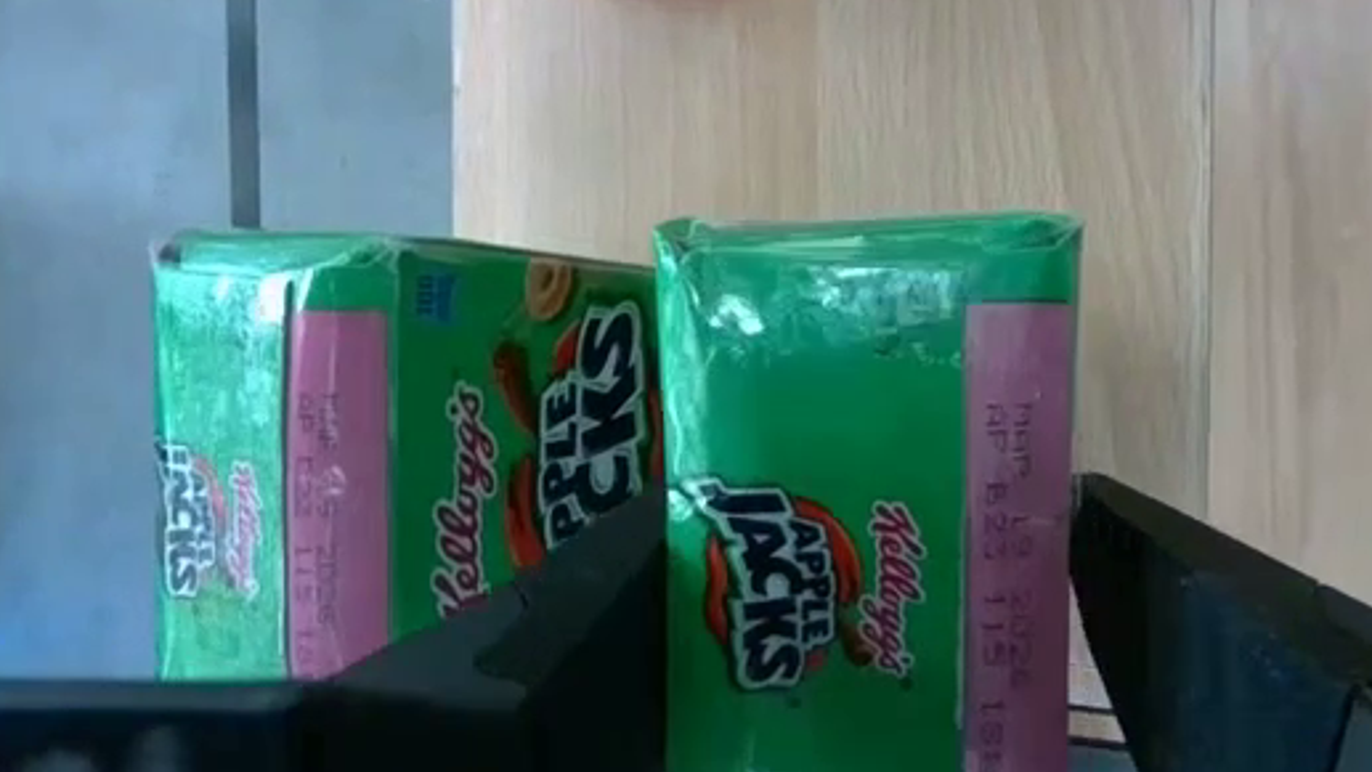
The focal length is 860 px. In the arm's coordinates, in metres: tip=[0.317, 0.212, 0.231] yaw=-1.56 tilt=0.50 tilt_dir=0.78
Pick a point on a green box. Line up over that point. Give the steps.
Green box: at (407, 380)
Where the gripper would land: (896, 515)
Offset right in the picture ≈ -0.054 m
Offset up in the picture ≈ 0.018 m
Picture right, in the arm's axes = (cos(yaw), sin(yaw)) = (cos(-1.56), sin(-1.56)) = (0.011, -1.000)
Picture up, in the arm's axes = (-sin(yaw), cos(yaw)) = (1.000, 0.011)
Move = offset right × picture right + offset up × picture up = -0.054 × (0.011, -1.000) + 0.018 × (1.000, 0.011) = (0.017, 0.054) m
New position = tip + move = (0.317, 0.212) + (0.017, 0.054) = (0.334, 0.266) m
Distance to move = √(0.017² + 0.054²) = 0.057 m
Lined up to begin with (within 0.02 m)? 0.057 ≥ 0.02, so no
